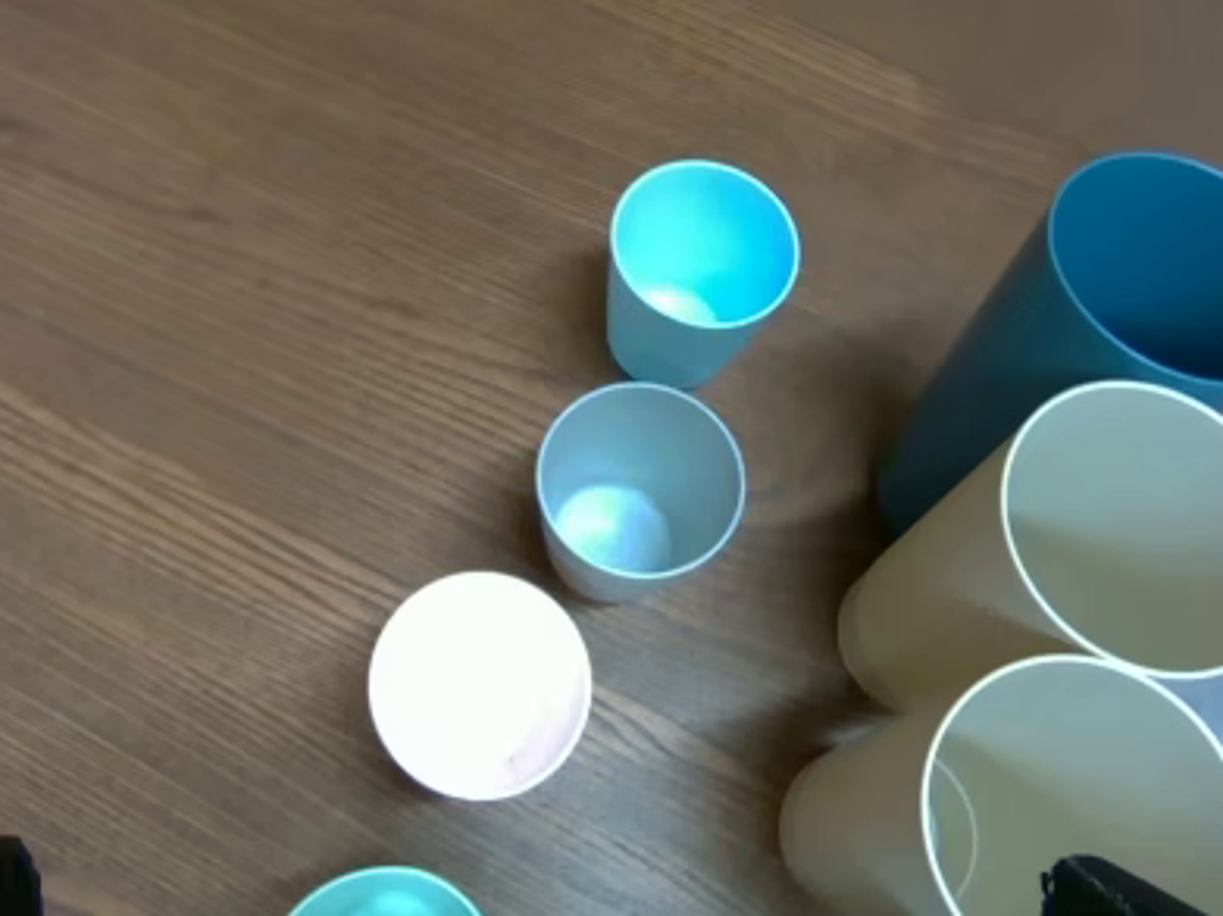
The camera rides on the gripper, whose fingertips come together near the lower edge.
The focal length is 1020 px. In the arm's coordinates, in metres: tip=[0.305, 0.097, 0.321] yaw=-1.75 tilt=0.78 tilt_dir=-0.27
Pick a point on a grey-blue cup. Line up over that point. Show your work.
Grey-blue cup: at (639, 454)
Where the gripper would land: (467, 873)
Gap right in the image ≈ 0.064 m
Gap up in the image ≈ 0.166 m
Image right, in the arm's axes = (cos(yaw), sin(yaw)) = (cos(-1.75), sin(-1.75)) = (-0.178, -0.984)
Image up, in the arm's axes = (-sin(yaw), cos(yaw)) = (0.984, -0.178)
Move = gap right * image right + gap up * image up = 0.064 * (-0.178, -0.984) + 0.166 * (0.984, -0.178) = (0.152, -0.093) m
New position = tip + move = (0.305, 0.097) + (0.152, -0.093) = (0.457, 0.004) m
Length of the move = sqrt(0.152^2 + (-0.093)^2) = 0.178 m
Lined up already (within 0.02 m)? 0.178 >= 0.02, so no
